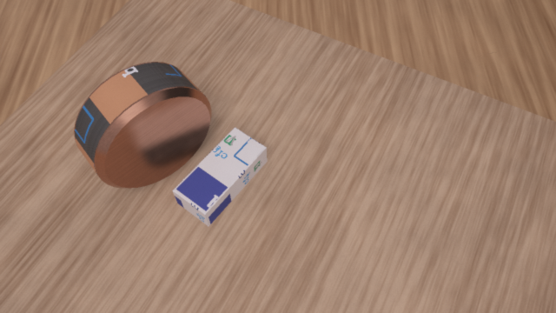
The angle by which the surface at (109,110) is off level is 24 degrees.
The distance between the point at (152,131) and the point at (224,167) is 0.06m.
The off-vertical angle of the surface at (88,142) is 30 degrees.
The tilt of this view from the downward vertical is 32 degrees.
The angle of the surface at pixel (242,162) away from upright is 90 degrees.
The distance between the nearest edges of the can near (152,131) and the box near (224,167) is 0.01m.
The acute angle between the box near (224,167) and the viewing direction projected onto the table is 37 degrees.
